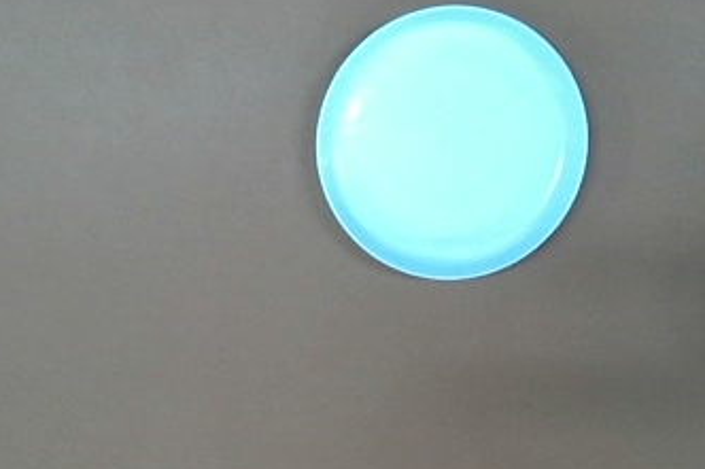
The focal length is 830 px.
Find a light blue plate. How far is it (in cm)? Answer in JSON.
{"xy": [453, 119], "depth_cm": 57.4}
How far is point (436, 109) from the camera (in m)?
0.573
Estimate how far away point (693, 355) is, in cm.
60.0
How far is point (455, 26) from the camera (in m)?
0.558
